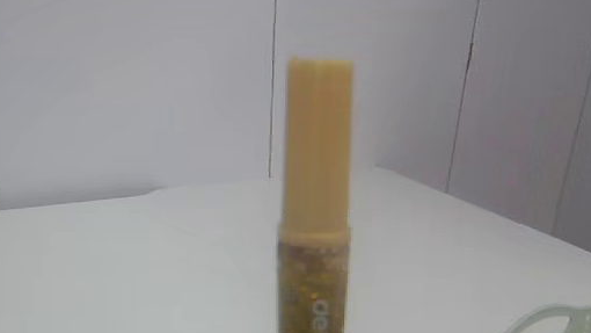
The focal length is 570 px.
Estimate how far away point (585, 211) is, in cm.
123.7
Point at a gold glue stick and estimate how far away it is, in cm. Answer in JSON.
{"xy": [314, 229], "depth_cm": 10.1}
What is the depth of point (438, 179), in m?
1.082
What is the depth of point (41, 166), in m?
0.742
